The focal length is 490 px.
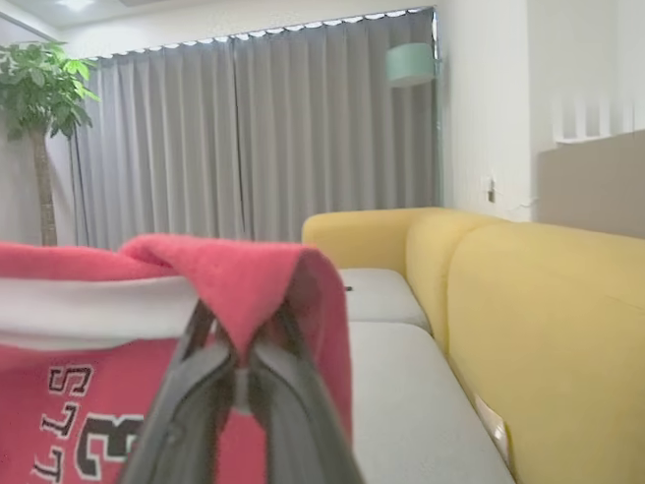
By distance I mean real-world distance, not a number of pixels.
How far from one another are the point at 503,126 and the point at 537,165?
35.1 centimetres

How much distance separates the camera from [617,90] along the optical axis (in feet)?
5.641

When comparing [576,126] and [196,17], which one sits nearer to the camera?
[576,126]

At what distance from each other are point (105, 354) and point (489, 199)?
237.2cm

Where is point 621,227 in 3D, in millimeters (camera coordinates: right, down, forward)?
(673, -32, 1220)

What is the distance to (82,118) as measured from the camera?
10.326ft

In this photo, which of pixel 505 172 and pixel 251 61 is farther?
pixel 251 61

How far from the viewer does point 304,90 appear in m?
3.740

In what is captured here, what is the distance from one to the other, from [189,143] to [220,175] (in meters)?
0.374

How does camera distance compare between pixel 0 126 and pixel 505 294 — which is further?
pixel 0 126

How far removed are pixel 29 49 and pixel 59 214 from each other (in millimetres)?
1279

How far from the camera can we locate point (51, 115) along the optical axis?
10.265ft

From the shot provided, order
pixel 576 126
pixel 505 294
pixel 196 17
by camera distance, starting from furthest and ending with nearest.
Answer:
pixel 196 17
pixel 576 126
pixel 505 294

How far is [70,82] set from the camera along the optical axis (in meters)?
3.154

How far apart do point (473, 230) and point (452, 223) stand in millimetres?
244

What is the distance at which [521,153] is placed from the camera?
73.75 inches

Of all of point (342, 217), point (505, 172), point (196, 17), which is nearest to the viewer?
point (505, 172)

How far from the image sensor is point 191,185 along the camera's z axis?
12.606ft

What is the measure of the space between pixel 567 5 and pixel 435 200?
205.1 centimetres

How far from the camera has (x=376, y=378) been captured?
1.134 meters

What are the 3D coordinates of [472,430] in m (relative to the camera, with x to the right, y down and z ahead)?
(0.267, 0.341, 0.927)

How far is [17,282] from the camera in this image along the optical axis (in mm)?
133

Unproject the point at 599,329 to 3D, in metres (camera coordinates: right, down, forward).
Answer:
(0.328, 0.105, 0.638)
